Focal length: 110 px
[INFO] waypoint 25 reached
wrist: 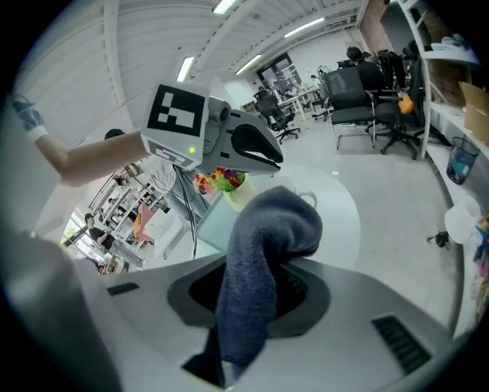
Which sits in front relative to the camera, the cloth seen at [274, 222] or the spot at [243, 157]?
the cloth seen at [274, 222]

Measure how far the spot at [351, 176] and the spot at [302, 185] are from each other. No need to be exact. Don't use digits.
one hundred six centimetres

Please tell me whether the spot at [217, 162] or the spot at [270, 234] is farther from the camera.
the spot at [217, 162]

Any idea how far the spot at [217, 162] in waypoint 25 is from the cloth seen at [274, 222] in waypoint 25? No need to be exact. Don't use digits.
ten centimetres

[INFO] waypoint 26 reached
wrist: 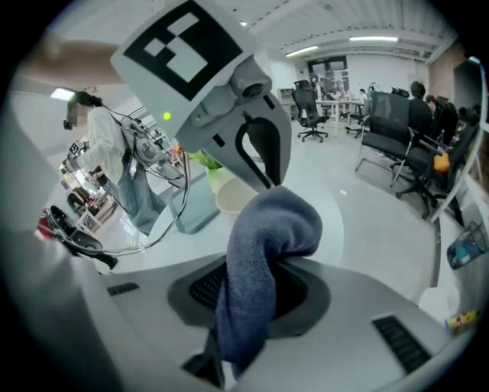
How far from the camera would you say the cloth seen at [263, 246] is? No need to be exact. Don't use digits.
eight centimetres

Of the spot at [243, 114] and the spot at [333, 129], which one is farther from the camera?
the spot at [333, 129]

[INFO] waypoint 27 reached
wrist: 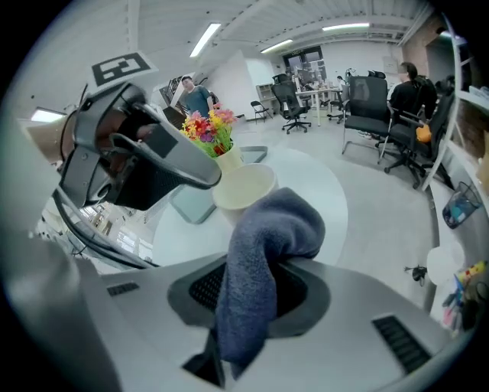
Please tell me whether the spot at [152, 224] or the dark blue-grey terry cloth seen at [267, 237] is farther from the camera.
the spot at [152, 224]

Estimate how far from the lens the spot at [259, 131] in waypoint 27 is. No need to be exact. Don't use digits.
two hundred seventy centimetres

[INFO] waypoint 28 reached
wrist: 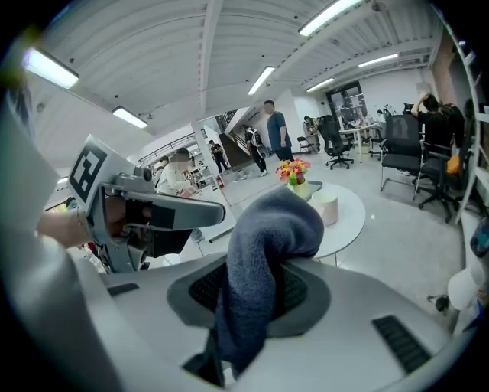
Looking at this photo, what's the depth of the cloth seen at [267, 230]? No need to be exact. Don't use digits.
eight centimetres

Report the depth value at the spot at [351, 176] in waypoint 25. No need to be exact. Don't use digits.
ninety centimetres

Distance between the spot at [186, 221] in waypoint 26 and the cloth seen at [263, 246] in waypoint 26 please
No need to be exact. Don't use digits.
twenty-six centimetres

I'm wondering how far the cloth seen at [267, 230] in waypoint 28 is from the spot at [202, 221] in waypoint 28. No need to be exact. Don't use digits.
seven centimetres

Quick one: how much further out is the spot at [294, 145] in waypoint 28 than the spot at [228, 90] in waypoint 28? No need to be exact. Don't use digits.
one hundred sixty-six centimetres

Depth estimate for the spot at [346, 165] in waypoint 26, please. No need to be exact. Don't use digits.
one hundred twenty centimetres

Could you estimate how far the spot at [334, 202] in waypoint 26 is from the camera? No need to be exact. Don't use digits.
twenty centimetres

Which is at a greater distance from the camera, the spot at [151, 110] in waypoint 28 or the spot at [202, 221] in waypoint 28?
the spot at [151, 110] in waypoint 28

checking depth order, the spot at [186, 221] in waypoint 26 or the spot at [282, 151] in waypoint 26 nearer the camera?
the spot at [282, 151] in waypoint 26

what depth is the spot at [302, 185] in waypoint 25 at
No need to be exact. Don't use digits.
thirty centimetres

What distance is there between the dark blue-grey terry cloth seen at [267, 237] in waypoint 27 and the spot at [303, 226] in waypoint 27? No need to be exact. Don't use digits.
four centimetres

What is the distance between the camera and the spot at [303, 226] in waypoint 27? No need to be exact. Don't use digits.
nine centimetres

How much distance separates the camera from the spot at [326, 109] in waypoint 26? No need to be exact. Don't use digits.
one hundred fifty centimetres

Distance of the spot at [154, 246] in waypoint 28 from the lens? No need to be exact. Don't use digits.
eleven centimetres

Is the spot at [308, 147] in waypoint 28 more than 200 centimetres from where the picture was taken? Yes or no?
yes

